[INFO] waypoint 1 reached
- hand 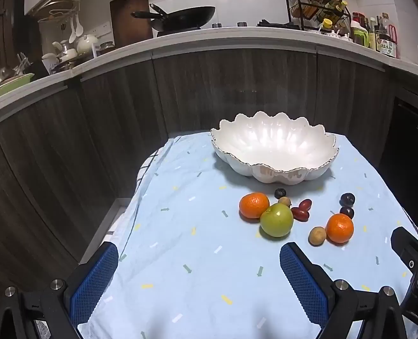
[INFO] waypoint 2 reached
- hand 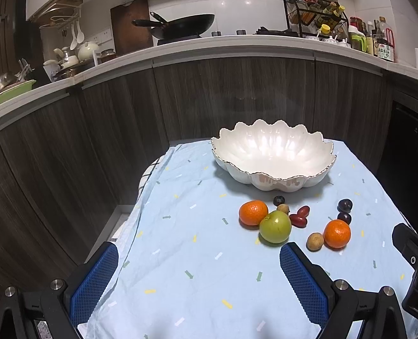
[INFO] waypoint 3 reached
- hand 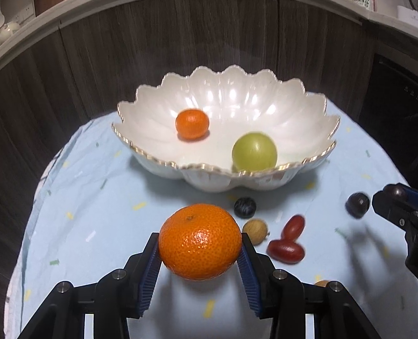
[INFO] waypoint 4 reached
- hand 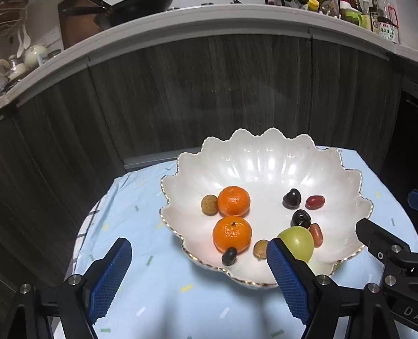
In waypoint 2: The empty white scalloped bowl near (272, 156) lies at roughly 0.492m from the camera.
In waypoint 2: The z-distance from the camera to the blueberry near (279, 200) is 0.337m.
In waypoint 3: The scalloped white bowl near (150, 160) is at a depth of 0.155m.
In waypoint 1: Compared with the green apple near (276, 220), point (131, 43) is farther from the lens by 0.751m.
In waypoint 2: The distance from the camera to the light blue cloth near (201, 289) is 0.214m.
